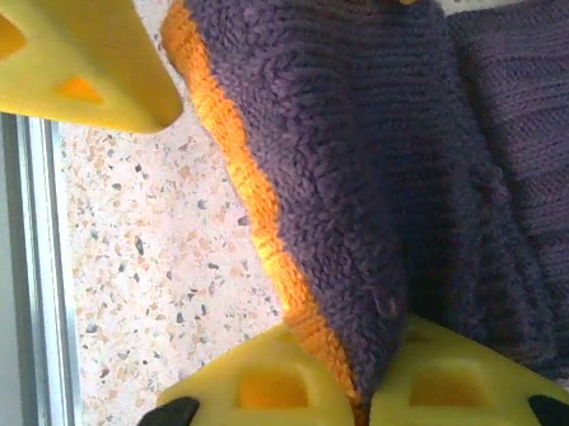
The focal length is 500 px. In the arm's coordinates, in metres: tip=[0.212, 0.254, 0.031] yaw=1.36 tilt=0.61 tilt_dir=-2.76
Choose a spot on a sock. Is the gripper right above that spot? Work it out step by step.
Sock: pixel (527, 176)
Going straight down, the gripper lands at: (400, 309)
Gap right in the image ≈ 0.029 m
Gap up in the image ≈ 0.031 m
Image right, in the arm's axes = (cos(yaw), sin(yaw)) = (cos(1.36), sin(1.36)) = (0.209, 0.978)
Image up, in the arm's axes = (-sin(yaw), cos(yaw)) = (-0.978, 0.209)
Move = gap right × image right + gap up × image up = 0.029 × (0.209, 0.978) + 0.031 × (-0.978, 0.209) = (-0.024, 0.035) m
New position = tip + move = (0.212, 0.254) + (-0.024, 0.035) = (0.188, 0.289) m
Length of the move = √((-0.024)² + 0.035²) = 0.042 m
Lined up (within 0.02 m)? 0.042 ≥ 0.02, so no
